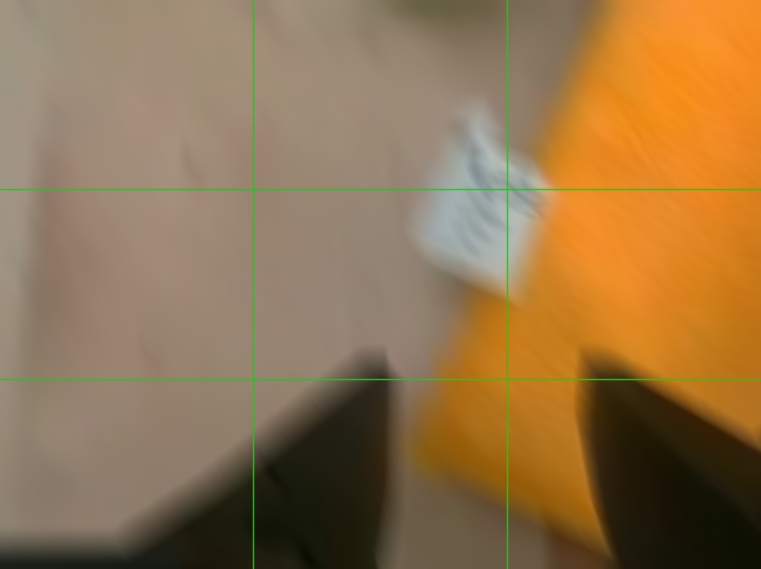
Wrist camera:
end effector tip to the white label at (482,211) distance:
1.2 in.
